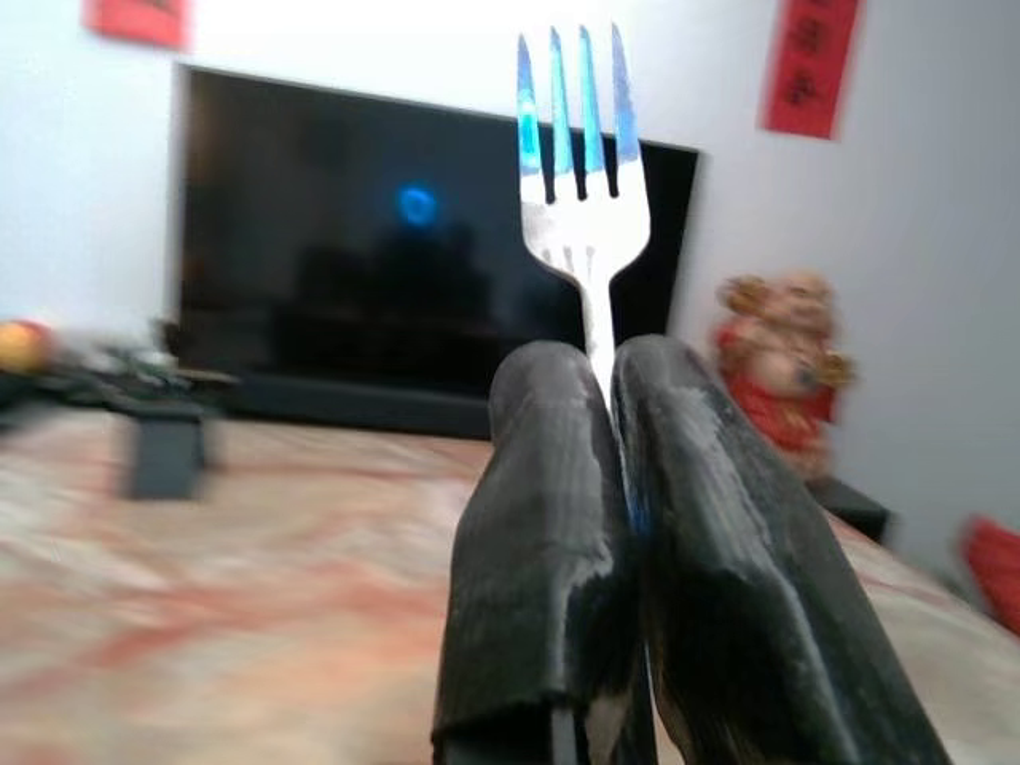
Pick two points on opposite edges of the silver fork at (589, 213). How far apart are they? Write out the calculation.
Real size ~ 2.5 cm
Opposite edges: (521, 222), (648, 206)
Size in the image = sqrt((648 - 521)**2 + (222 - 206)**2) = 128 px
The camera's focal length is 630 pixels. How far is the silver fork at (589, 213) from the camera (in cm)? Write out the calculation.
Depth = focal length * real size / size in the image = 630 * 2.5 / 128 = 12.3 cm
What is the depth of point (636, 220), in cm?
12.0
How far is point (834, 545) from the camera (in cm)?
6.4
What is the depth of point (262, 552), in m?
0.489
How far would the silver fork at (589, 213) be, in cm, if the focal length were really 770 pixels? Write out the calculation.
Depth = focal length * real size / size in the image = 770 * 2.5 / 128 = 15.0 cm
